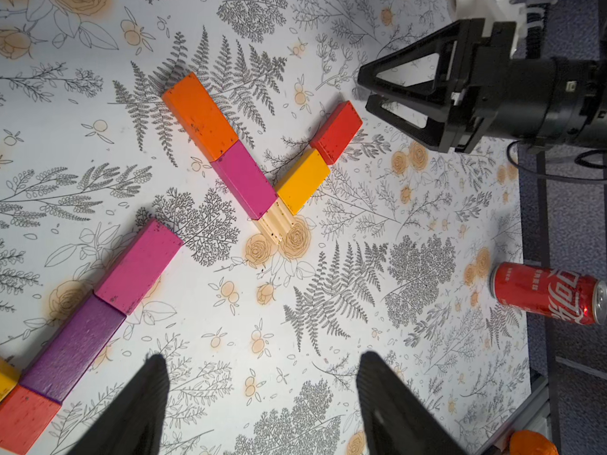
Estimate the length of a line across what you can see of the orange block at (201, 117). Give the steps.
Real span ~ 3.1 cm
Edge pixels: (186, 129), (217, 106)
Apparent span = sqrt((217 - 186)**2 + (129 - 106)**2) = 39 px
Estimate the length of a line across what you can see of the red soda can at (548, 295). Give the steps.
Real span ~ 6.2 cm
Edge pixels: (544, 315), (554, 269)
Apparent span = sqrt((554 - 544)**2 + (315 - 269)**2) = 47 px
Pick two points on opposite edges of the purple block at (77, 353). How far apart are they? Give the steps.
Real span ~ 2.8 cm
Edge pixels: (55, 336), (90, 363)
Apparent span = sqrt((90 - 55)**2 + (363 - 336)**2) = 44 px
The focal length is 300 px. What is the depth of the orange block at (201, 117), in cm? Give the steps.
Depth = focal length * real span / apparent span = 300 * 3.1 / 39 = 23.8 cm
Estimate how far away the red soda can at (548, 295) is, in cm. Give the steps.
Depth = focal length * real span / apparent span = 300 * 6.2 / 47 = 39.6 cm
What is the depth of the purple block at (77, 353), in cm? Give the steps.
Depth = focal length * real span / apparent span = 300 * 2.8 / 44 = 19.1 cm
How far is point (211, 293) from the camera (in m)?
0.256
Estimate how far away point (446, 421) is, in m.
0.426
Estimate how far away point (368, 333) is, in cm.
34.9
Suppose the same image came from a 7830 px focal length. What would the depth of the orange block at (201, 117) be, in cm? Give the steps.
Depth = focal length * real span / apparent span = 7830 * 3.1 / 39 = 622.4 cm
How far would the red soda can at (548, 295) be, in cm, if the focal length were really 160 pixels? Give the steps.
Depth = focal length * real span / apparent span = 160 * 6.2 / 47 = 21.1 cm
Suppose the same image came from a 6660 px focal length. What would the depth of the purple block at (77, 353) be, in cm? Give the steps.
Depth = focal length * real span / apparent span = 6660 * 2.8 / 44 = 423.8 cm
